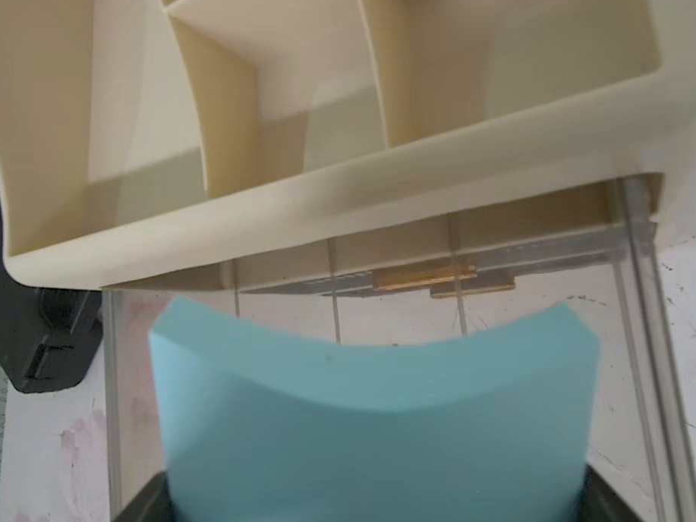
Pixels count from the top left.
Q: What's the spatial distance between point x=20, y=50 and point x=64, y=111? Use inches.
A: 0.9 inches
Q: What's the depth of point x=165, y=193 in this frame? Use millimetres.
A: 172 millimetres
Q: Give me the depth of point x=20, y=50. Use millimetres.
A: 178 millimetres
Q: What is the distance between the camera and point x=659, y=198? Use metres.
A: 0.118 metres
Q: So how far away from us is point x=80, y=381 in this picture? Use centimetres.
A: 54.8 centimetres
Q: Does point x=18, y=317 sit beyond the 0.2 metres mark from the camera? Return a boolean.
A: true
